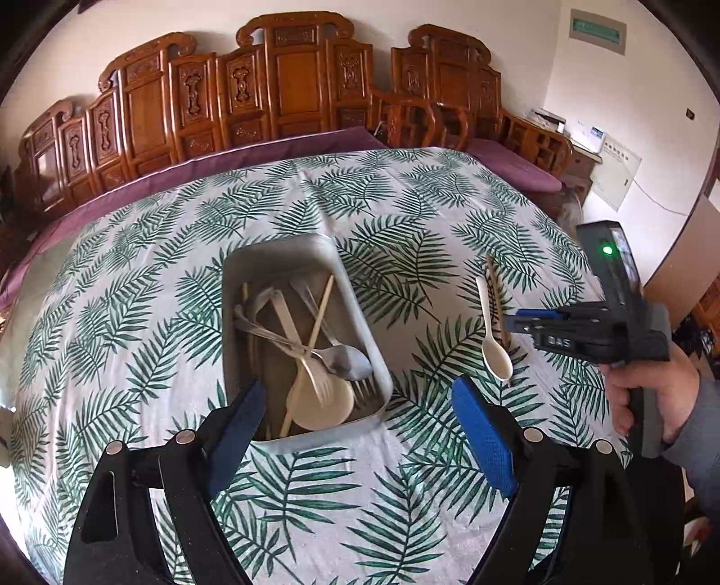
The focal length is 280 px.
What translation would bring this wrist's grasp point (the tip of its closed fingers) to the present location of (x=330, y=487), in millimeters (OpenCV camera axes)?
(-23, 110, 56)

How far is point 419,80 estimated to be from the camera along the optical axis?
101.0cm

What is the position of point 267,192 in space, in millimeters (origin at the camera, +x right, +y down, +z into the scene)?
(-171, -213, 467)

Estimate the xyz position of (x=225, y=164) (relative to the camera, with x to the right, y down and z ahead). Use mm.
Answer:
(-492, -519, 835)

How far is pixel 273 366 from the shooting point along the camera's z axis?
0.252 meters

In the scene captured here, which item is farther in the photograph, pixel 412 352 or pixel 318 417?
pixel 412 352

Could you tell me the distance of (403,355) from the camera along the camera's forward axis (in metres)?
0.270

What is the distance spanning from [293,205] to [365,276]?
0.674ft

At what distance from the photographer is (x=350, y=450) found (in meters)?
0.208

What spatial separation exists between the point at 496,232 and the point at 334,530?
0.472m

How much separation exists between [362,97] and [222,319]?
1.256m

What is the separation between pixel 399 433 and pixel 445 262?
0.238m

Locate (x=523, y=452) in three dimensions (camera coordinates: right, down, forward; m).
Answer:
(0.051, 0.046, 0.067)

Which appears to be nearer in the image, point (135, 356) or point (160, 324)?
point (135, 356)

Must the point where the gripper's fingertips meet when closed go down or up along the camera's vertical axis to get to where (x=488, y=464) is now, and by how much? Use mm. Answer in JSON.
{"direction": "down", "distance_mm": 19}

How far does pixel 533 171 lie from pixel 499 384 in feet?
3.888

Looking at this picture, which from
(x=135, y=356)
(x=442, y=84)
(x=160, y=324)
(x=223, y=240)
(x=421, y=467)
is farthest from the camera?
(x=442, y=84)

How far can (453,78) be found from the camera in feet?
3.356

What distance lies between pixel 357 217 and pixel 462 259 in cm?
17.3

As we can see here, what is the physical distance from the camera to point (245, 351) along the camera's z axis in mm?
255

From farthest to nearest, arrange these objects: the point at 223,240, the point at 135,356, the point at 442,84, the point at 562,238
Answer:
the point at 442,84 → the point at 562,238 → the point at 223,240 → the point at 135,356

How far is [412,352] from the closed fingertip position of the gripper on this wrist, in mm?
152

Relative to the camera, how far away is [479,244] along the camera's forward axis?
39.8cm

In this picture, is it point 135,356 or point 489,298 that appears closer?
point 135,356

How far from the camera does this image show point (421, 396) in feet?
0.796

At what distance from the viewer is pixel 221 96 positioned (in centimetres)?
81.8

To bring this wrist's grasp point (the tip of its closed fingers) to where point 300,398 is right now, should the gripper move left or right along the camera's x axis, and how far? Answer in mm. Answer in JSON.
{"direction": "left", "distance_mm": 48}
